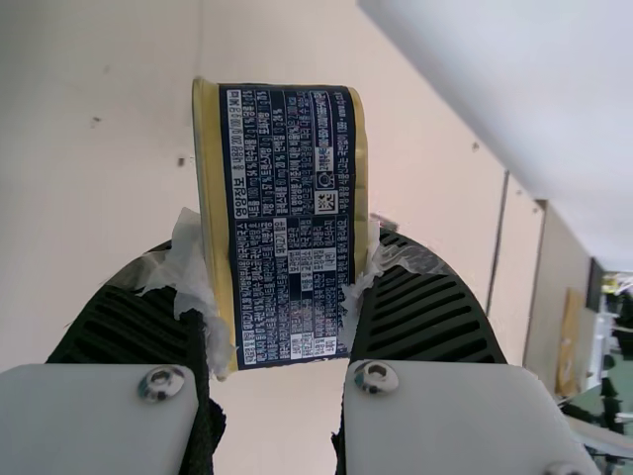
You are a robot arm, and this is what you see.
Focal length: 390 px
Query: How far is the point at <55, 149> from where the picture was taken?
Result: 21.6 centimeters
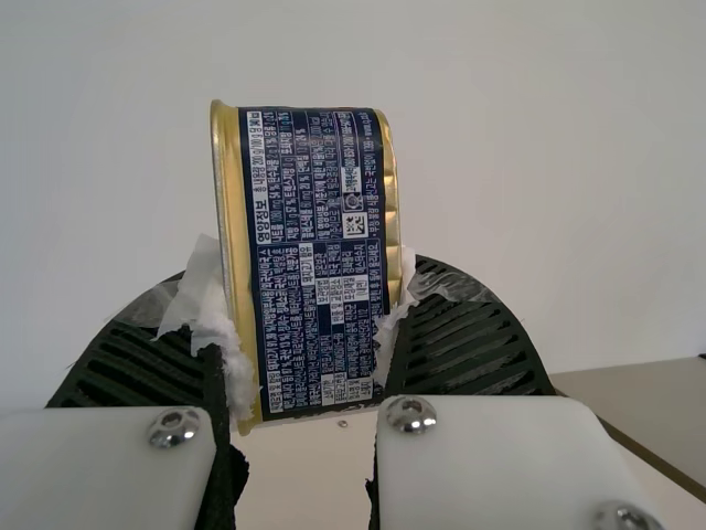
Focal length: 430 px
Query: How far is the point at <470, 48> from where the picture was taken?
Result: 60.7 centimeters
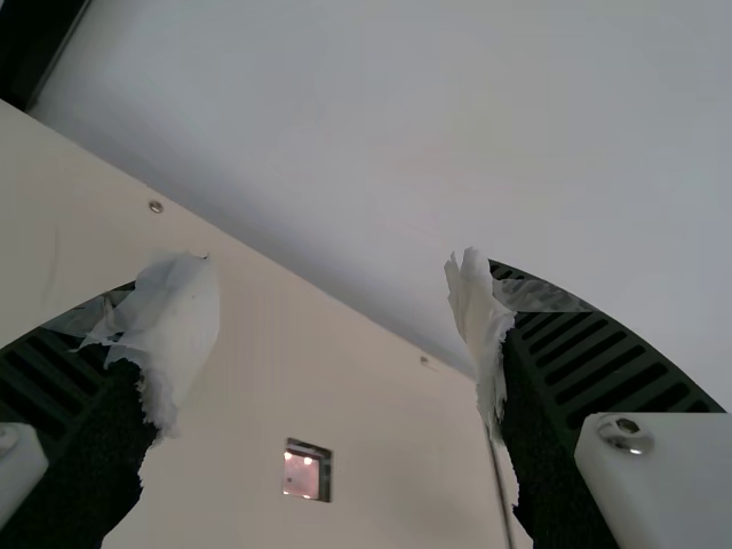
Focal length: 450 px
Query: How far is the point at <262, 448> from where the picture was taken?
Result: 41.9 centimeters
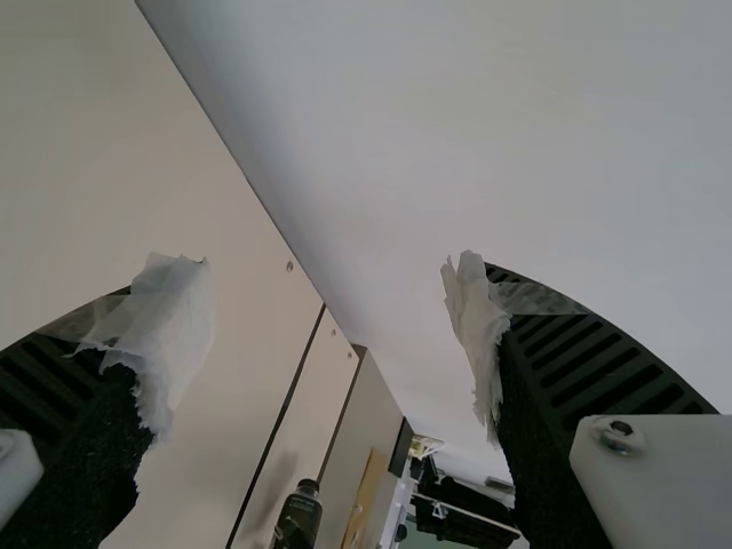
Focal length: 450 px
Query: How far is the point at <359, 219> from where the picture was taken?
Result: 58.8 centimeters
